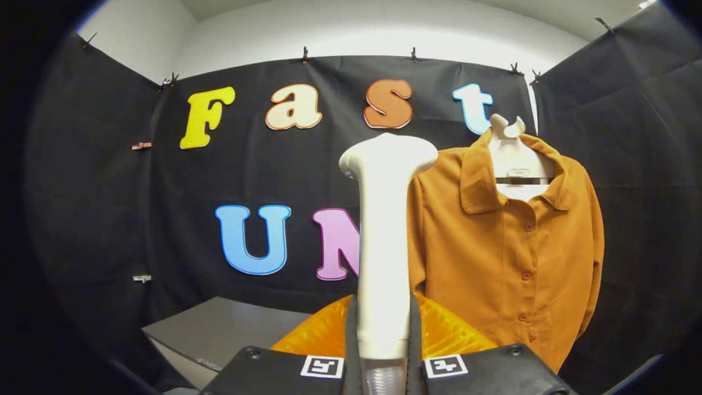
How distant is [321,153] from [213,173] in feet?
1.56

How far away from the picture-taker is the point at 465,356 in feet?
0.20

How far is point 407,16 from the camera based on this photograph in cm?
103.6

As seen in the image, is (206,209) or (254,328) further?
(206,209)

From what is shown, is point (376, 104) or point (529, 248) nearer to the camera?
point (529, 248)

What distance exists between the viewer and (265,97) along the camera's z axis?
96.0 cm

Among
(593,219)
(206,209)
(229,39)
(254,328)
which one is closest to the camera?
(593,219)

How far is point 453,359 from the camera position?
6.0 cm

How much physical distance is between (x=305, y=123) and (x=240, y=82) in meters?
0.43

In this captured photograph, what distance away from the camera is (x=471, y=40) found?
39.90 inches

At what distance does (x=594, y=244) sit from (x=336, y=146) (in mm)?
911

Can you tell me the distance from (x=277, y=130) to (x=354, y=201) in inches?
18.04

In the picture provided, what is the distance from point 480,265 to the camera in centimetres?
34.1

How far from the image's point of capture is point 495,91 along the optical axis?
3.185 feet

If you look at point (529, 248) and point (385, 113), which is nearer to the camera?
point (529, 248)

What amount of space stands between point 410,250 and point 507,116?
1.03 meters

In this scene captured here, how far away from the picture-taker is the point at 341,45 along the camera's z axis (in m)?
1.01

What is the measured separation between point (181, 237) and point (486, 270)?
3.725ft

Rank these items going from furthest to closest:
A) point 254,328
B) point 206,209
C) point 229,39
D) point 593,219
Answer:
point 229,39 > point 206,209 > point 254,328 > point 593,219

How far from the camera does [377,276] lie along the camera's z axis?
0.13 m

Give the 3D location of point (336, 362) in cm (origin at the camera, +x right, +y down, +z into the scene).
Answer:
(-0.8, 6.4, 6.6)

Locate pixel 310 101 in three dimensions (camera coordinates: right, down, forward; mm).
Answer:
(-182, -461, 966)

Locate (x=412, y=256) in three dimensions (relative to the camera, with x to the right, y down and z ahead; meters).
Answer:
(0.093, 0.107, 0.366)
